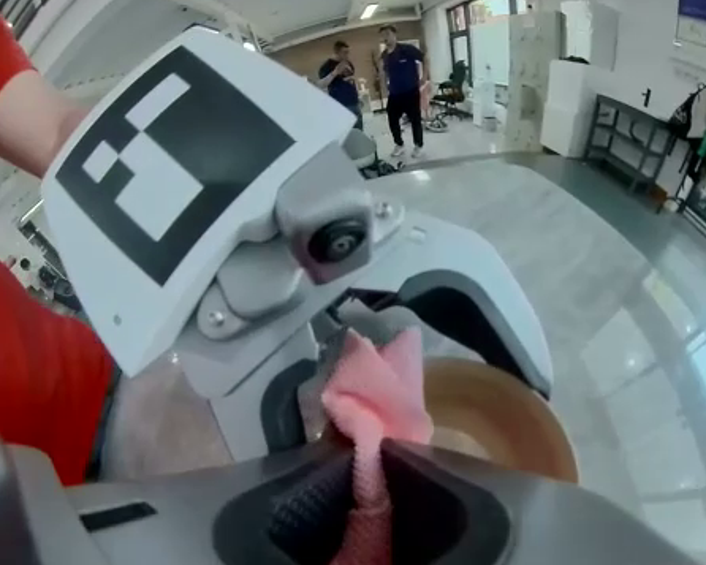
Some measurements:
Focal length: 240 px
Tell me the distance from the viewpoint to point x=534, y=246. No need to be exact. Say it as you would aloud. twenty-five centimetres
Point x=382, y=287 or point x=572, y=231: which one is nearer the camera? point x=382, y=287
How long would a straight line from point x=382, y=287 to point x=559, y=266 be? No need to be exact. Say it as you would aloud. twenty-five centimetres
What depth does the camera see point x=559, y=266 at? No need to be exact. Say it as you would aloud. twenty-two centimetres
Which is further off, point x=450, y=181 or point x=565, y=410? point x=450, y=181
How far into the scene is point x=409, y=276, counting from the camera? No need to be exact. Say it as you would aloud. eleven centimetres
If you stretched a string from point x=565, y=410 straight to point x=409, y=276, how long would it be? No need to be exact. Say it as you would aloud. eighteen centimetres
